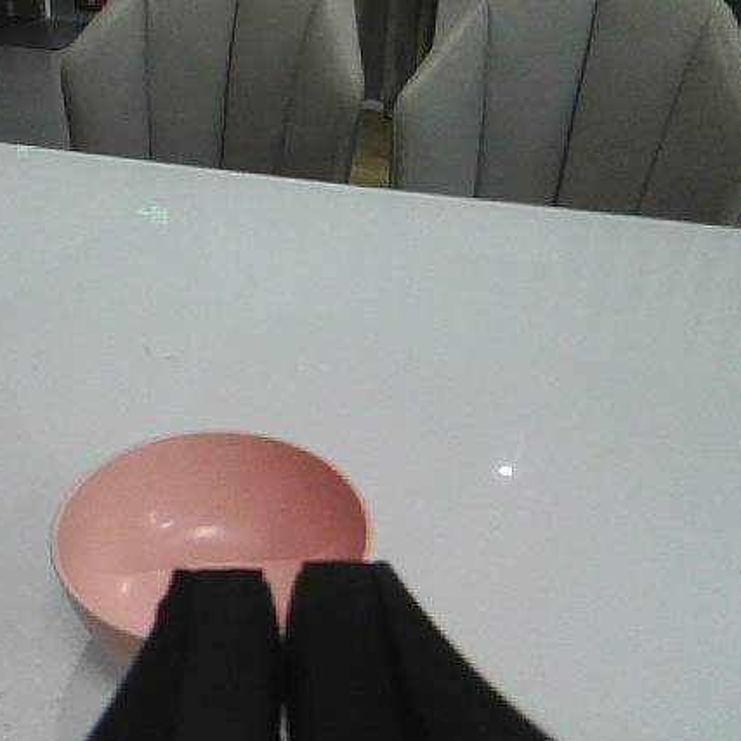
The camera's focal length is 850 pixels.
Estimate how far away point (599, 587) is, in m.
0.409
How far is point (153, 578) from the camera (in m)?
0.390
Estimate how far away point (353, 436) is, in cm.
51.0
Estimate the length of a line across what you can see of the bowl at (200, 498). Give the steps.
Physical size: about 13.2 cm
Edge pixels: (53, 553), (365, 507)
Size in pixels = sqrt((365 - 53)^2 + (553 - 507)^2) = 315 px
